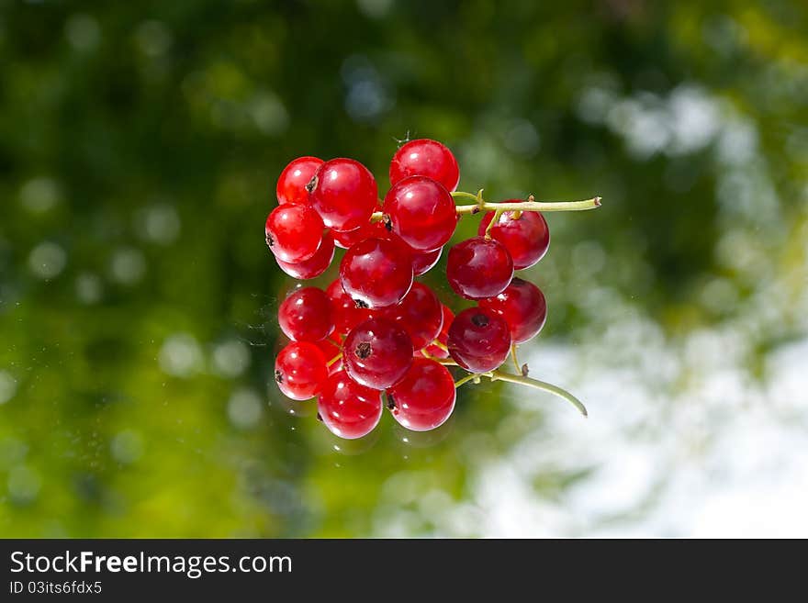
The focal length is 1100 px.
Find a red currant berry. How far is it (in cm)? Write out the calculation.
Location: (343, 194)
Endpoints: (332, 159), (354, 228)
Size in pixels = sqrt((354 - 332)^2 + (228 - 159)^2) = 72 px
Real size: about 1.0 cm
Depth = focal length * real size / size in pixels = 1100 * 1.0 / 72 = 15.3 cm
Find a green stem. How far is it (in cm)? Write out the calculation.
Location: (510, 206)
Endpoints: (372, 215), (600, 204)
Size in pixels = sqrt((600 - 372)^2 + (215 - 204)^2) = 228 px
Real size: about 3.1 cm
Depth = focal length * real size / size in pixels = 1100 * 3.1 / 228 = 15.0 cm
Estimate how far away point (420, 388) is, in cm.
16.7
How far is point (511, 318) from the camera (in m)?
0.170
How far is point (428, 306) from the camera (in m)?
0.163
